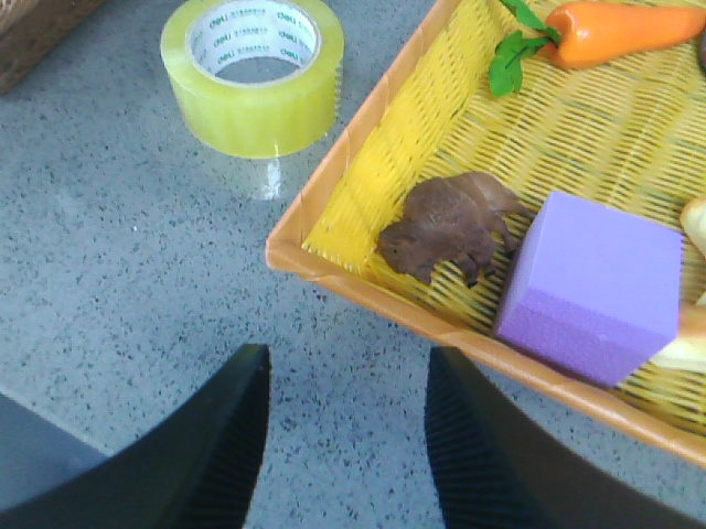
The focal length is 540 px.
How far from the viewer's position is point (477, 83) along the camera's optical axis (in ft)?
1.184

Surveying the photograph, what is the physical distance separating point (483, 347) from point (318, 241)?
85 millimetres

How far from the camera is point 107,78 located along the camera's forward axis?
36.4 cm

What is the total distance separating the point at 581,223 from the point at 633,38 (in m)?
0.192

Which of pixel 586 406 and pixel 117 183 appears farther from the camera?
pixel 117 183

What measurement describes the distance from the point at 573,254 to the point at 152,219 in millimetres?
229

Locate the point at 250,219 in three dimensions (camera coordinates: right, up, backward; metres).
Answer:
(-0.059, 0.019, -0.322)

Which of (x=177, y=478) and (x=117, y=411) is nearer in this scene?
(x=177, y=478)

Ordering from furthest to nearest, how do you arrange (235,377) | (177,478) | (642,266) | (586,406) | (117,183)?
1. (117,183)
2. (642,266)
3. (586,406)
4. (235,377)
5. (177,478)

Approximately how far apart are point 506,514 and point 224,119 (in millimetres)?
287

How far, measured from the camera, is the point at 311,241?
23.7 cm

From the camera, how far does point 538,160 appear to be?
0.337 m

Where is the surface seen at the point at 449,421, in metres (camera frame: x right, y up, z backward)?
(0.018, -0.030, -0.097)

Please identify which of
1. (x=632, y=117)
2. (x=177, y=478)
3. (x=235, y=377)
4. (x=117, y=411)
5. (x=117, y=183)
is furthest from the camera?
(x=632, y=117)

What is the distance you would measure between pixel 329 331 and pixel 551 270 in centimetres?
11.7

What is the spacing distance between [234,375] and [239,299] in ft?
0.672

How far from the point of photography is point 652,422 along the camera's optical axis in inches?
7.92

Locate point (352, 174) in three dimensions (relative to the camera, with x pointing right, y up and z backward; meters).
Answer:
(0.001, 0.037, -0.257)

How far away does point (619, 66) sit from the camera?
1.228ft

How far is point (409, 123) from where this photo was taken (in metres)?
0.298

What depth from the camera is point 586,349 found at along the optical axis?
0.242 m

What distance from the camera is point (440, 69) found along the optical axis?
1.031 feet

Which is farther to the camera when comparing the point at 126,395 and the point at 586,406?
the point at 126,395
